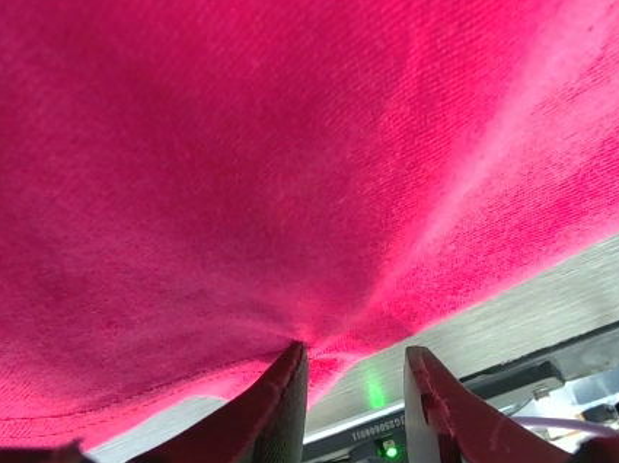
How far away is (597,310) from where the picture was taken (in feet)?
0.69

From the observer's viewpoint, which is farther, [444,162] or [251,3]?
[444,162]

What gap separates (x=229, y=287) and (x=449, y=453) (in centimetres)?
4.8

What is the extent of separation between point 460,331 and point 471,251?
0.08 m

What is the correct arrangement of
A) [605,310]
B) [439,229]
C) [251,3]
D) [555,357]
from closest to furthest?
[251,3] → [439,229] → [605,310] → [555,357]

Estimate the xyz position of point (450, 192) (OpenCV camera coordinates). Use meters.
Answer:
(0.023, -0.006, 0.091)

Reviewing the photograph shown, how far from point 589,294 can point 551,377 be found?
0.417 ft

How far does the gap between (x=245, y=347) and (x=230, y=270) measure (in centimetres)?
3.8

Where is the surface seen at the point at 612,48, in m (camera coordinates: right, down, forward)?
(0.039, -0.024, 0.072)

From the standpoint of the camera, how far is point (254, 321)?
4.69 inches

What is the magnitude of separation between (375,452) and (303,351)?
212 mm

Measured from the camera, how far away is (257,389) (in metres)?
0.11

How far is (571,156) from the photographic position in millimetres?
92

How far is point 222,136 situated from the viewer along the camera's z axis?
0.07 meters

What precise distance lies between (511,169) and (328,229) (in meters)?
0.03

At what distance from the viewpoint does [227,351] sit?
128 millimetres

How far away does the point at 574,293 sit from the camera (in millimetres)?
178

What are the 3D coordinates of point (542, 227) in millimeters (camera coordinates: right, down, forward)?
(46, -1, 110)

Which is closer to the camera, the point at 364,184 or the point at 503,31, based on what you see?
the point at 503,31

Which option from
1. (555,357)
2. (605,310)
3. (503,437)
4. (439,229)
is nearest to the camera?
(503,437)

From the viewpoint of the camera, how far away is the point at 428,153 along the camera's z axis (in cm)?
8.2

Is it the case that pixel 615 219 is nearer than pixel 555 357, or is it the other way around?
pixel 615 219

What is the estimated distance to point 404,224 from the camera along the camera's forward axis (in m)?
0.10
